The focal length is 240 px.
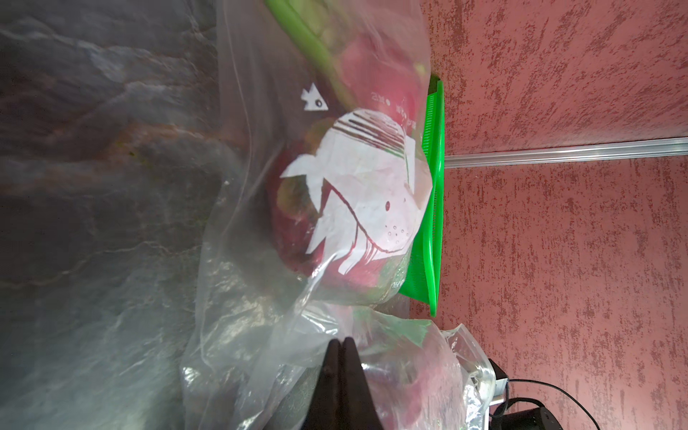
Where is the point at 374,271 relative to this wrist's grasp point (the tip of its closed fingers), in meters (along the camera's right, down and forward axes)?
(0.018, -0.020, 0.039)

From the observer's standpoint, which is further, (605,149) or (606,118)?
(605,149)

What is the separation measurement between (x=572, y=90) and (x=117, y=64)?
2.214 ft

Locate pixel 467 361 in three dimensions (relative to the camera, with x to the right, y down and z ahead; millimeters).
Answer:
(165, 182, 316)

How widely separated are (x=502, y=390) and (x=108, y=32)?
1.642ft

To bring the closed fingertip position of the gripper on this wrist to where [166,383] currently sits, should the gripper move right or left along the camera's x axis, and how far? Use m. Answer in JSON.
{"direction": "left", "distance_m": 0.080}

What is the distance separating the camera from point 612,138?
0.64 m

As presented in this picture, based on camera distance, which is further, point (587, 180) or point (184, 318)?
point (587, 180)

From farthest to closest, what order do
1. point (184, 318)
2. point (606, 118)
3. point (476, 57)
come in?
point (606, 118), point (476, 57), point (184, 318)

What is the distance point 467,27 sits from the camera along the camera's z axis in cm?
35.9

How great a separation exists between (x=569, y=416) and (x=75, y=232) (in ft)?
3.39

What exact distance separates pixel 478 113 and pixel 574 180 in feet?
1.38

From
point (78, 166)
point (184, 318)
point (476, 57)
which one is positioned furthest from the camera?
point (476, 57)

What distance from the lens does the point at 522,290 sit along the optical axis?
727 mm

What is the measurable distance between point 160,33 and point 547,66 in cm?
55.8

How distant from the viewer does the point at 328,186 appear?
0.352 feet

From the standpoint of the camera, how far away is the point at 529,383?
0.69 m

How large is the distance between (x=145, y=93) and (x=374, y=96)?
4.12 inches

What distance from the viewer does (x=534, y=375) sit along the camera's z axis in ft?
2.25

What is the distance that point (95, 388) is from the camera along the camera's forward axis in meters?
0.09

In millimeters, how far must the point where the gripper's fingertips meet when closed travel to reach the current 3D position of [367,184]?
69

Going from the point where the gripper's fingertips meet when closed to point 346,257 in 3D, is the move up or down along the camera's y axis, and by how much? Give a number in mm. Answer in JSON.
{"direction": "up", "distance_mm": 30}

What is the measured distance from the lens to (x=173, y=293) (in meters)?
0.11

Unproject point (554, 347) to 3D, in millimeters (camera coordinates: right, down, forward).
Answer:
(601, 352, 679)

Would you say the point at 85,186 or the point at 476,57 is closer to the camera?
the point at 85,186

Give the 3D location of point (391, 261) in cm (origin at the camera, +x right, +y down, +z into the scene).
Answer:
(2.9, 2.7, 14.2)

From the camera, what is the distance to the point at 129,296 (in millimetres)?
96
